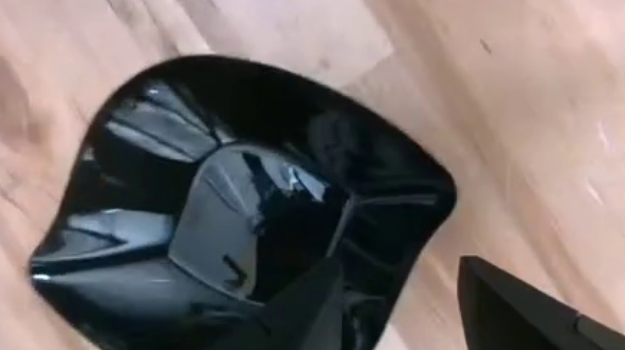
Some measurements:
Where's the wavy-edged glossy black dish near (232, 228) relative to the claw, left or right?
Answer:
left
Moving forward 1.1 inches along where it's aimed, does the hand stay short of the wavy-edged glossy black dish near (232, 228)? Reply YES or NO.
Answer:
NO
